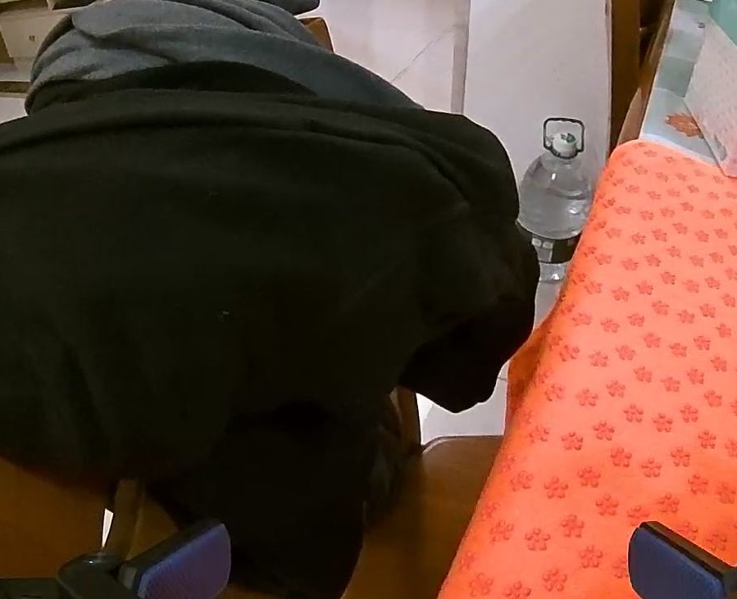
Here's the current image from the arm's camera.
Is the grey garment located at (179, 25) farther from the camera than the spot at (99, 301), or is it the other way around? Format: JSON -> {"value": "grey garment located at (179, 25)"}
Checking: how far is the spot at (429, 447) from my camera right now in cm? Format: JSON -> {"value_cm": 68.7}
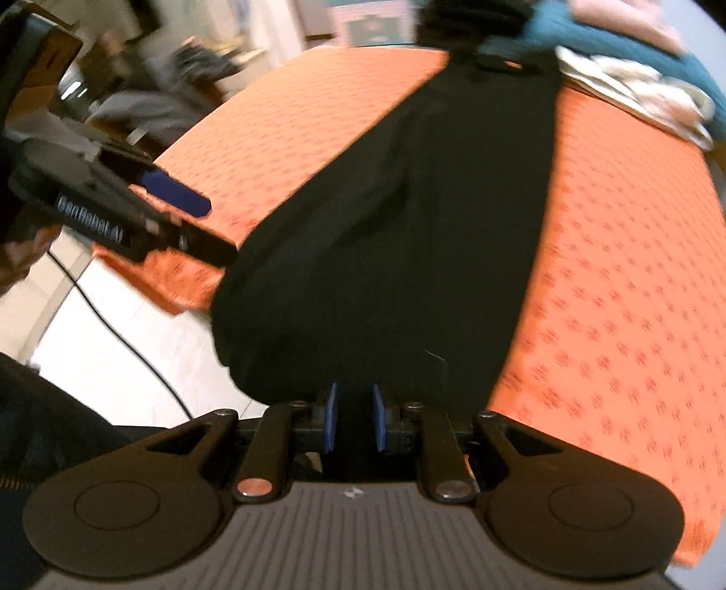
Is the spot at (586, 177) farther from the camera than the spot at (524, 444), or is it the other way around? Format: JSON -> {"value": "spot at (586, 177)"}
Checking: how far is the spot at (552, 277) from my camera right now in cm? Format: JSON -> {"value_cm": 22.0}
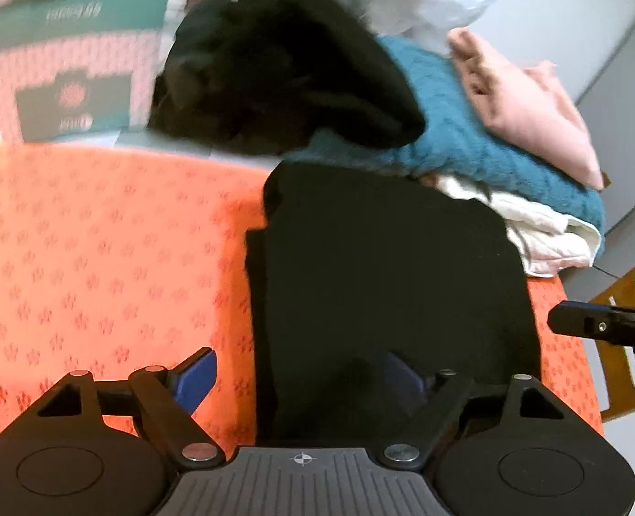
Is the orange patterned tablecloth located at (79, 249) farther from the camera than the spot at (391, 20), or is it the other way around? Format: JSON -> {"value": "spot at (391, 20)"}
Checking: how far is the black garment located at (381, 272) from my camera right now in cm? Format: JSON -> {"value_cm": 18.7}
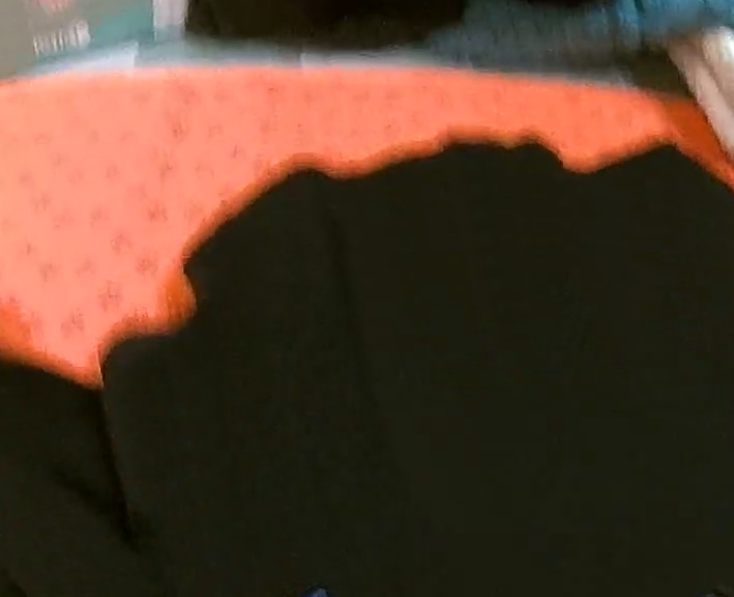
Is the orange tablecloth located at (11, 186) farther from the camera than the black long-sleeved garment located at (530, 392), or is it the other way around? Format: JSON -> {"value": "orange tablecloth"}
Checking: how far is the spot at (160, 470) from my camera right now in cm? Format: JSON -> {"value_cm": 24.0}
